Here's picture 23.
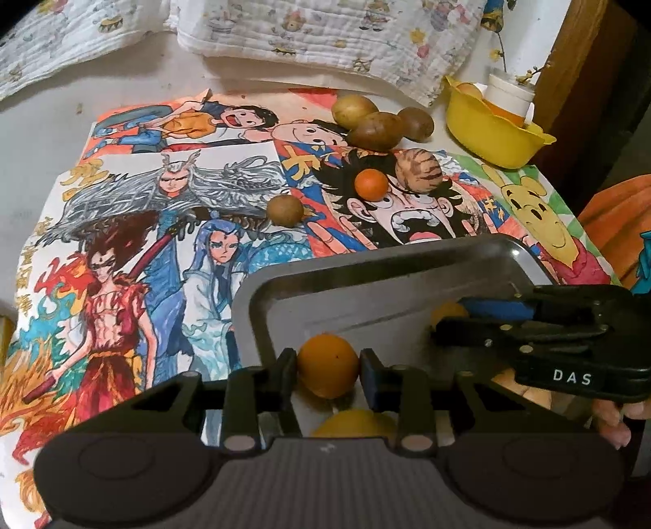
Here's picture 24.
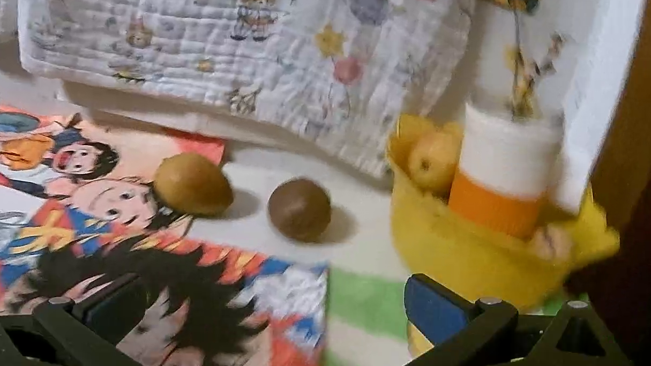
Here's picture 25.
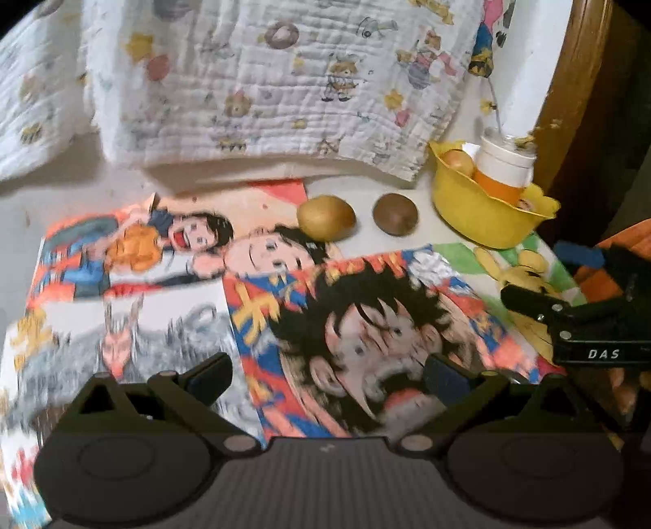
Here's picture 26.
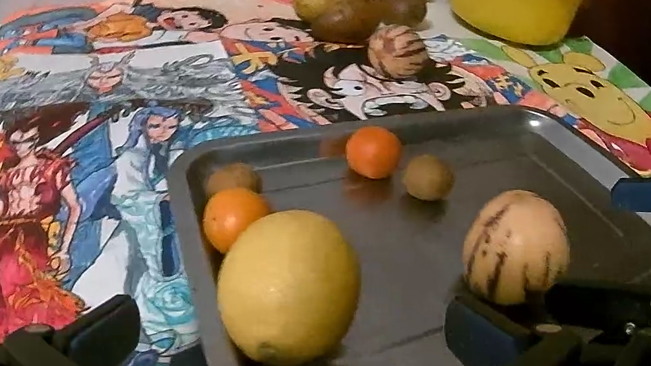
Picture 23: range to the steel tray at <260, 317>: 19.0 cm.
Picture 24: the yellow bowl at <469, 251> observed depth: 24.4 cm.
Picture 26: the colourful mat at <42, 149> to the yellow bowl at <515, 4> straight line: 51.1 cm.
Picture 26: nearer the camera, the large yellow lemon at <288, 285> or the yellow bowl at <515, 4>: The large yellow lemon.
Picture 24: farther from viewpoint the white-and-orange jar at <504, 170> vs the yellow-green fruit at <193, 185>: The yellow-green fruit.
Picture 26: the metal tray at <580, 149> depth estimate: 32.1 cm.
